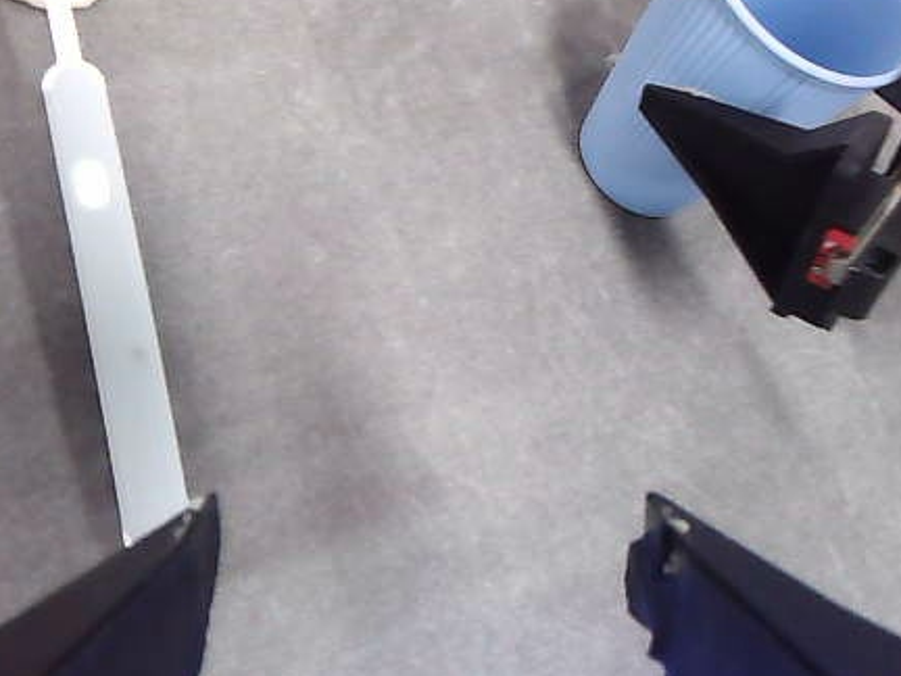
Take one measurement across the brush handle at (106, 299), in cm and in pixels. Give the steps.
Actual size ≈ 1.8 cm
Endpoints: (83, 304), (146, 292)
Size in pixels = √((146 − 83)² + (304 − 292)²) = 64 px
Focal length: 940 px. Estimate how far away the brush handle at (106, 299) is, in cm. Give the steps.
Depth = focal length × actual size ÷ size in pixels = 940 × 1.8 ÷ 64 = 26.4 cm
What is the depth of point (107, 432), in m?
0.270
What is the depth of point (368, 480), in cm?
30.2
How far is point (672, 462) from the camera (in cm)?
34.4
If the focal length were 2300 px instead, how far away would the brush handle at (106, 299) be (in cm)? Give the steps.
Depth = focal length × actual size ÷ size in pixels = 2300 × 1.8 ÷ 64 = 64.7 cm
